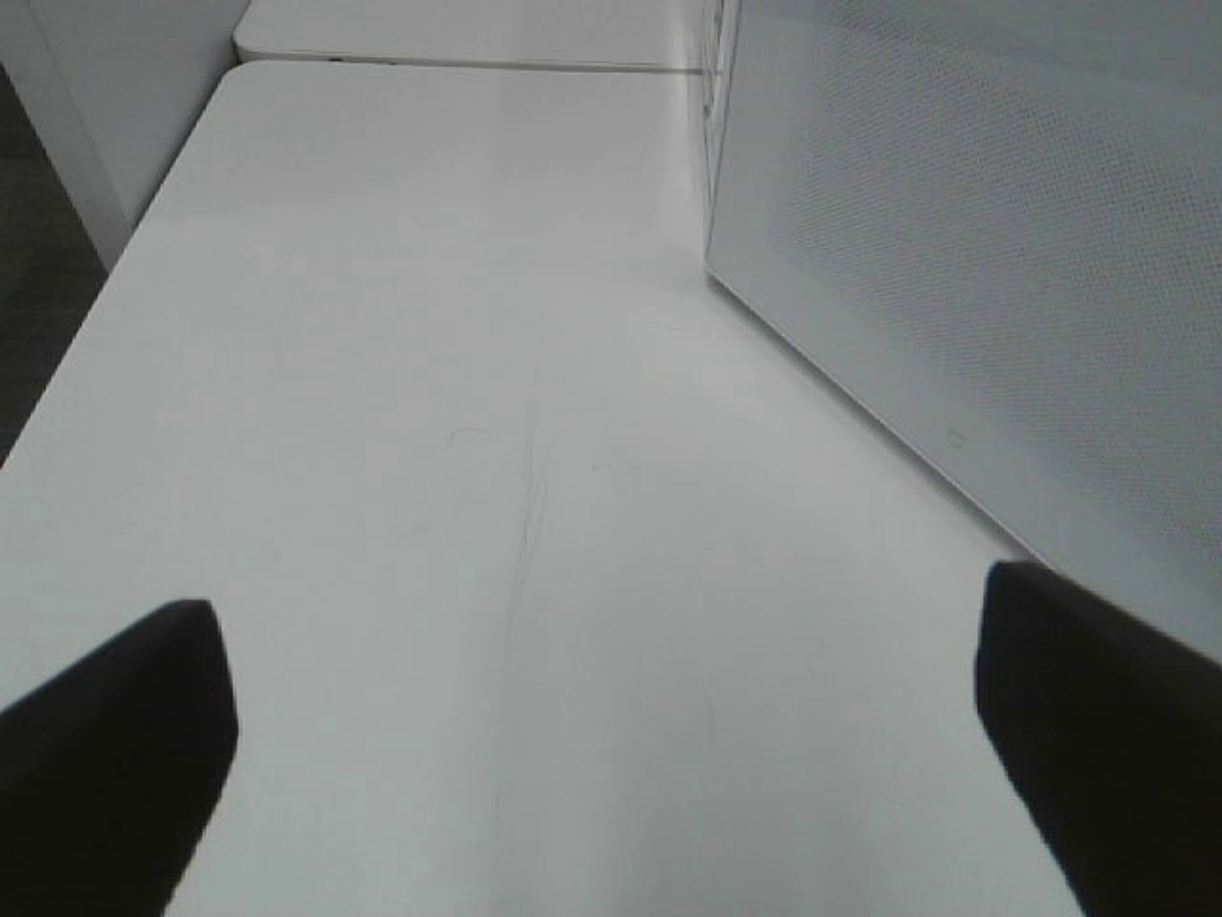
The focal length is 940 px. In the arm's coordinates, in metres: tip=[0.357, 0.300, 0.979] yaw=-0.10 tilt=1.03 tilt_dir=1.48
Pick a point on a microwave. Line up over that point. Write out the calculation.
Microwave: pixel (965, 195)
Where the gripper would land: below the picture
Gap right in the picture ≈ 0.139 m
Gap up in the picture ≈ 0.243 m
Picture right, in the arm's axes = (cos(yaw), sin(yaw)) = (cos(-0.10), sin(-0.10)) = (0.995, -0.100)
Picture up, in the arm's axes = (-sin(yaw), cos(yaw)) = (0.100, 0.995)
Move = gap right · picture right + gap up · picture up = 0.139 · (0.995, -0.100) + 0.243 · (0.100, 0.995) = (0.163, 0.228) m
New position = tip + move = (0.357, 0.300) + (0.163, 0.228) = (0.520, 0.528) m
Distance to move = √(0.163² + 0.228²) = 0.280 m
Lined up already (within 0.02 m)? 0.280 ≥ 0.02, so no
